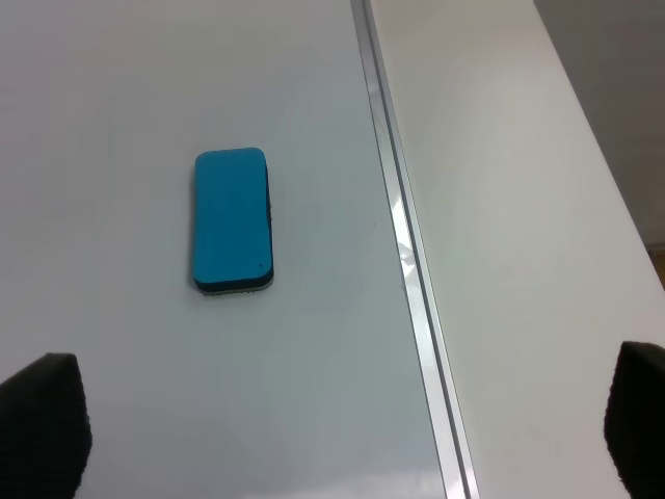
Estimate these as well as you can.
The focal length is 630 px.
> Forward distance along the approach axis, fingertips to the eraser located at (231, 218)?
30.4 centimeters
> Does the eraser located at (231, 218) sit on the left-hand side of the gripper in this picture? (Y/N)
Y
